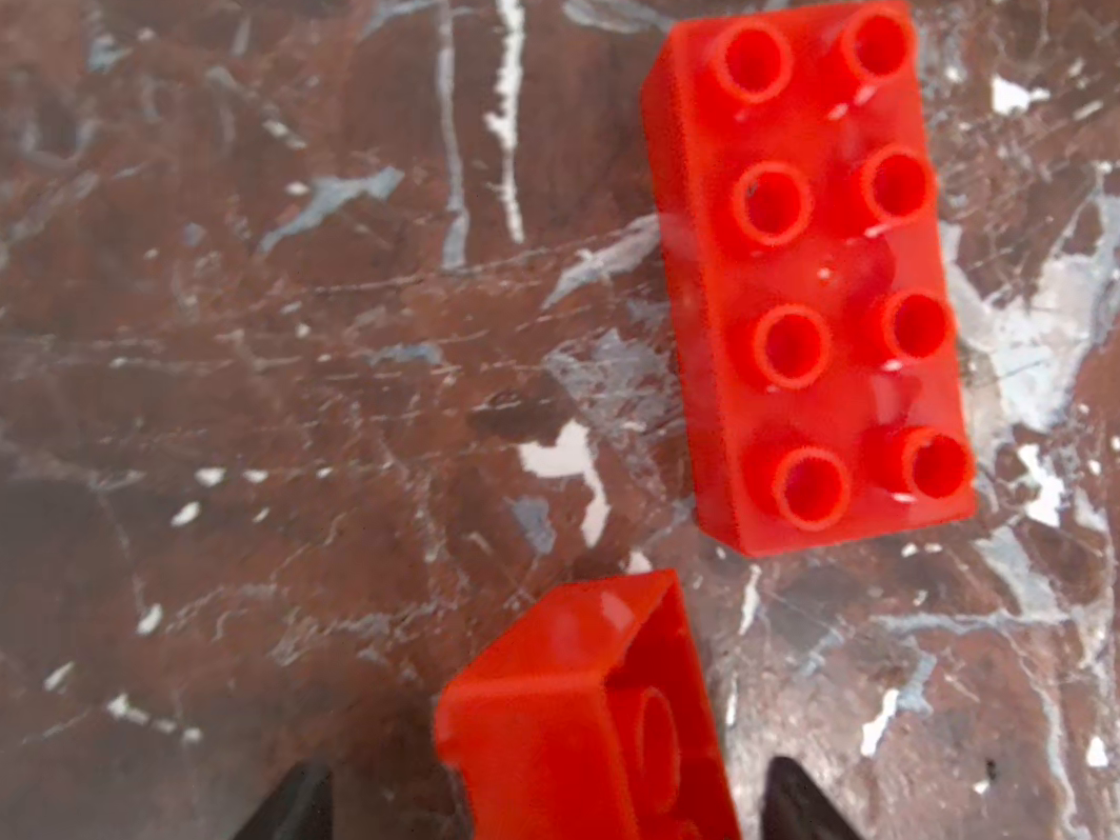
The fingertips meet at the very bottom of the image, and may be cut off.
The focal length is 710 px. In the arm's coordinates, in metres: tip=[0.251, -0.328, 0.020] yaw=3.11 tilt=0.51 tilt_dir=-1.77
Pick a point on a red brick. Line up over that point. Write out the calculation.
Red brick: pixel (587, 822)
Where the gripper would land: (537, 810)
Error right in the image ≈ 0.003 m
Error up in the image ≈ 0.010 m
Image right, in the arm's axes = (cos(yaw), sin(yaw)) = (cos(3.11), sin(3.11)) = (-1.000, 0.032)
Image up, in the arm's axes = (-sin(yaw), cos(yaw)) = (-0.032, -1.000)
Move = error right × image right + error up × image up = 0.003 × (-1.000, 0.032) + 0.010 × (-0.032, -1.000) = (-0.003, -0.010) m
Target = tip + move = (0.251, -0.328) + (-0.003, -0.010) = (0.248, -0.338) m
Length of the move = √((-0.003)² + (-0.010)²) = 0.010 m
Already lined up (within 0.02 m)? 0.010 < 0.02, so yes
